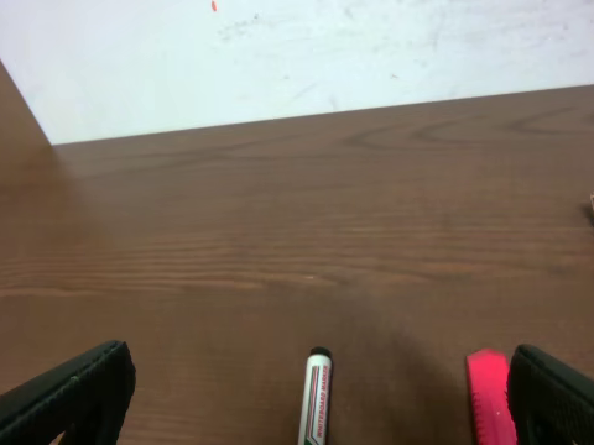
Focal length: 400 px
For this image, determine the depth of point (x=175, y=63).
Around 580 mm
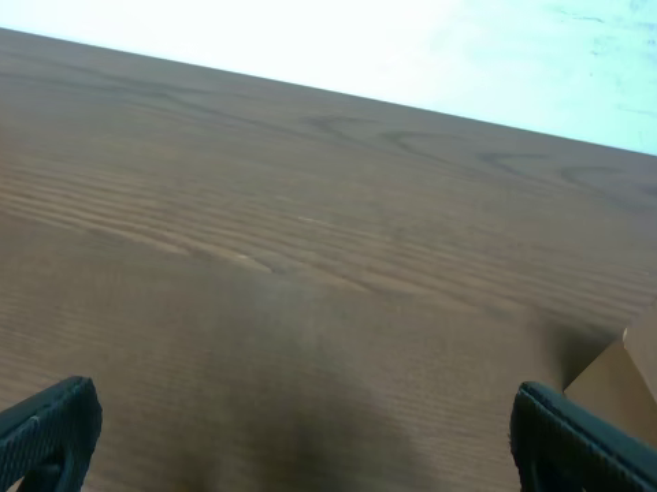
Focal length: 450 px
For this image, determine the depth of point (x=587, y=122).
Around 576 mm
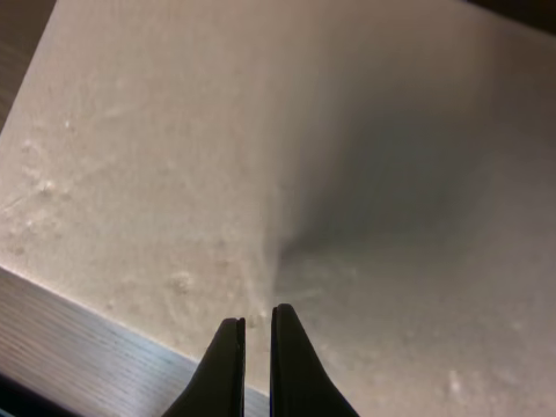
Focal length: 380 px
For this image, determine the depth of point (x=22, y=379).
Around 282 mm
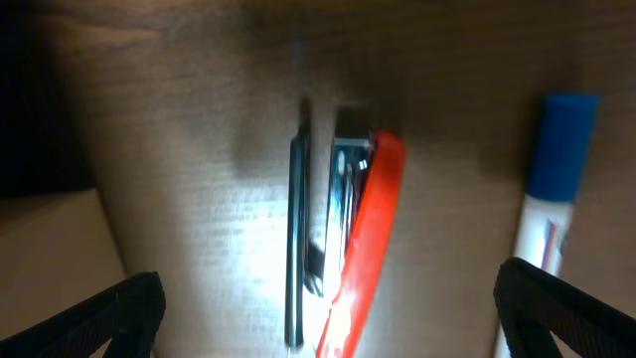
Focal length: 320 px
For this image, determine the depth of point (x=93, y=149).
Around 136 mm
